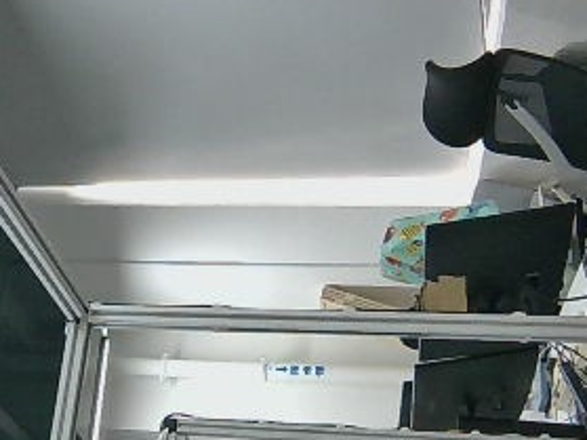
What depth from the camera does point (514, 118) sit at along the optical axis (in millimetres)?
3305

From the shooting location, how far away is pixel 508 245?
2254mm

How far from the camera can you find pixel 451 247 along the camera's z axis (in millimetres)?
2247

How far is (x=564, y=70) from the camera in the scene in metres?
3.034

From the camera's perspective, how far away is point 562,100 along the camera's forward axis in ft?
10.158
